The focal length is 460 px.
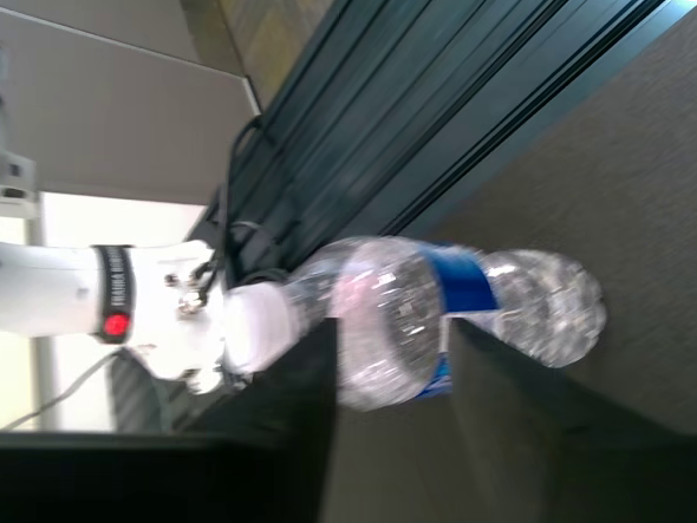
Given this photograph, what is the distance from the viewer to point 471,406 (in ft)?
0.291

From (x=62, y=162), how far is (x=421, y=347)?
5.801 feet

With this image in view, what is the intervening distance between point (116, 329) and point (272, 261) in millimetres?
214

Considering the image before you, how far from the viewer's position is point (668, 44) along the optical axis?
9.04 inches

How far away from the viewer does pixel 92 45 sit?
1.917 metres

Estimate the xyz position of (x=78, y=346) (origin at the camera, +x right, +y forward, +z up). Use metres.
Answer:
(-0.675, 1.149, -0.213)

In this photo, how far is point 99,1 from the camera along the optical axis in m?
2.089

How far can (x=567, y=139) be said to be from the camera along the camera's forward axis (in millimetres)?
268

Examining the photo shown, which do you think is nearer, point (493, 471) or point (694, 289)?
point (493, 471)

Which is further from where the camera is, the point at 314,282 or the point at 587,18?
the point at 587,18

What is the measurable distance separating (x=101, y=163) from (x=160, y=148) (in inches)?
9.87

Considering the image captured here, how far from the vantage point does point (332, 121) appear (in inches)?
17.79

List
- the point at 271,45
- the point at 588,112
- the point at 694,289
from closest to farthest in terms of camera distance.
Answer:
the point at 694,289 → the point at 588,112 → the point at 271,45

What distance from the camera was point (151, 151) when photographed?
5.886 feet

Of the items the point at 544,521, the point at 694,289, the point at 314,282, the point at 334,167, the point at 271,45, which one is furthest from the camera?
the point at 271,45

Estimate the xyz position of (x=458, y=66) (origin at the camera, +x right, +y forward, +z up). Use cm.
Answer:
(8.1, 33.5, 14.3)

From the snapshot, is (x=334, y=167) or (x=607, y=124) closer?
(x=607, y=124)

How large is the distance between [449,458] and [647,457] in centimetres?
31.3

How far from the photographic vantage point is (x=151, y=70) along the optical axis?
2034 mm

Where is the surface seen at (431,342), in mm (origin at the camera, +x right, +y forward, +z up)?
(27, 152, -27)

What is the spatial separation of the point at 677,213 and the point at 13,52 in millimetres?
2160

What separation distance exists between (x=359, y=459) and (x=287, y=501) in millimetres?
376

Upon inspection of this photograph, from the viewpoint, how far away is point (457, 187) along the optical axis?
0.332 meters
